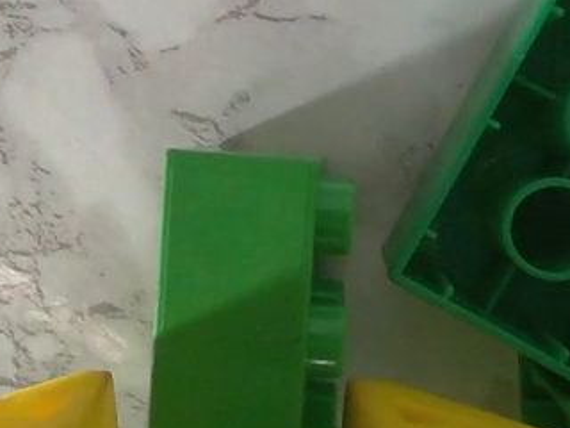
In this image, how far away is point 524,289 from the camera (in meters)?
0.10

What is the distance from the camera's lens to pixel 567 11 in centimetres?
9.5

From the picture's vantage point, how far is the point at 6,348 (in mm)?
123

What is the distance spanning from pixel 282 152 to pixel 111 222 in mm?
32

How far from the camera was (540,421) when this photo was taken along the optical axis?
0.11 meters

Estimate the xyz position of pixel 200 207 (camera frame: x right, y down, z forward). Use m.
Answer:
(-0.011, -0.001, 0.088)

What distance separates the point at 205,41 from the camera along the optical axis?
0.12 m

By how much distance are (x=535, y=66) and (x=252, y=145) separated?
0.04m

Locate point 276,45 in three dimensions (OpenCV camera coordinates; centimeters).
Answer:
(-0.1, -2.8, 11.4)

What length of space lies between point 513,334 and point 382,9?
0.174 feet

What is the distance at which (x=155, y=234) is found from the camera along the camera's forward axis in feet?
0.39

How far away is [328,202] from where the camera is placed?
0.298ft

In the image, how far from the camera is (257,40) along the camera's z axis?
0.374 feet

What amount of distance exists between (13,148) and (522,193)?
0.08 m

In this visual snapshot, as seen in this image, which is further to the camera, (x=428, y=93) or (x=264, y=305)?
(x=428, y=93)

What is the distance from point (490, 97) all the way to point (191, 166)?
3.9 centimetres

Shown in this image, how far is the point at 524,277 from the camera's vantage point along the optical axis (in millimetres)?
99

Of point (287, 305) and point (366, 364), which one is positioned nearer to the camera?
point (287, 305)

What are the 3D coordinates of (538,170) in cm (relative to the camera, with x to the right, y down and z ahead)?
(3.4, -0.6, 9.6)

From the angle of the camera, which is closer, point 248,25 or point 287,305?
point 287,305
